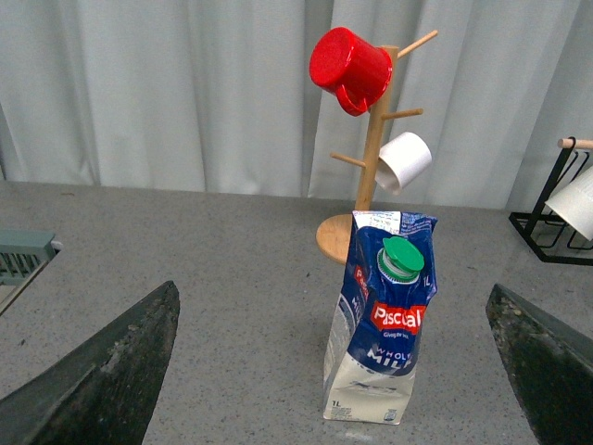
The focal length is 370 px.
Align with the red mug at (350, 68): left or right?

The red mug at (350, 68)? right.

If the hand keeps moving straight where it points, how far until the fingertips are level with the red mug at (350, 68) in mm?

342 mm.

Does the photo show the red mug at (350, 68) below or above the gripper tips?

In the photo, the red mug at (350, 68) is above the gripper tips.

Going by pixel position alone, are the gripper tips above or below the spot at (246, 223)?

In the photo, the gripper tips are below the spot at (246, 223).

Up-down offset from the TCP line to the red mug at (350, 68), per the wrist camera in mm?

Moving 19 mm up aligns it.

